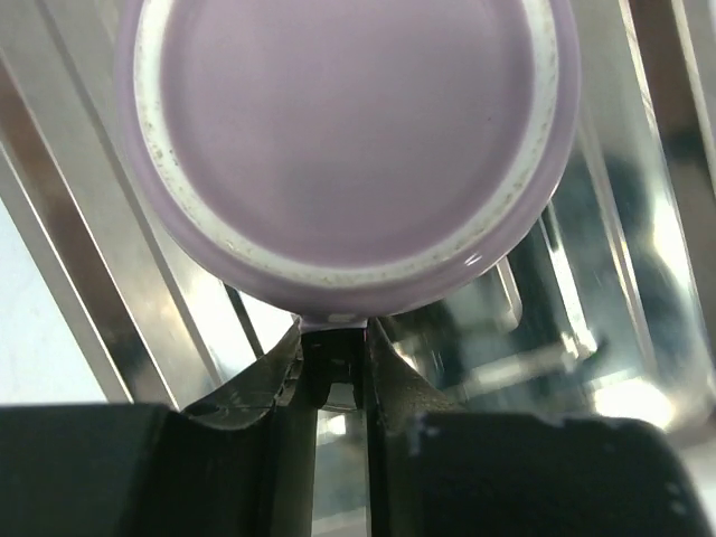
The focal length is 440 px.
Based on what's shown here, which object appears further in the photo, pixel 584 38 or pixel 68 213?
pixel 68 213

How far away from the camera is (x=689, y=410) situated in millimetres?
179

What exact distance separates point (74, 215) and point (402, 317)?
14.2 cm

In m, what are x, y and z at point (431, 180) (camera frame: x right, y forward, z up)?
(0.017, 0.101, 0.021)

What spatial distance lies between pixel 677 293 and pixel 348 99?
154 millimetres

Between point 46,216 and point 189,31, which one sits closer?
point 189,31

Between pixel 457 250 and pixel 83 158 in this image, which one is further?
pixel 83 158

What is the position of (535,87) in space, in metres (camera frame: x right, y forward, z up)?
(0.040, 0.097, 0.041)

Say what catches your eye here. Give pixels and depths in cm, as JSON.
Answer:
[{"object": "tray", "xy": [627, 168], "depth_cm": 16.3}, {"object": "lilac mug", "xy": [347, 134], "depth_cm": 10.2}]

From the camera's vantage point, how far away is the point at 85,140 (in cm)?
17.4

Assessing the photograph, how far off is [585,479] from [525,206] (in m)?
0.076

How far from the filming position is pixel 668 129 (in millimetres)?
158

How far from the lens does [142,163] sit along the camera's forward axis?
10.1 centimetres

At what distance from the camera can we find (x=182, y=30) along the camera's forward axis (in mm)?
100

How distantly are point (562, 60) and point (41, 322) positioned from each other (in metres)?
0.218

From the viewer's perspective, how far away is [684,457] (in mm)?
183

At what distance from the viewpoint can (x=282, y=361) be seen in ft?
0.328

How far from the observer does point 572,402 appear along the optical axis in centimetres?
18.3
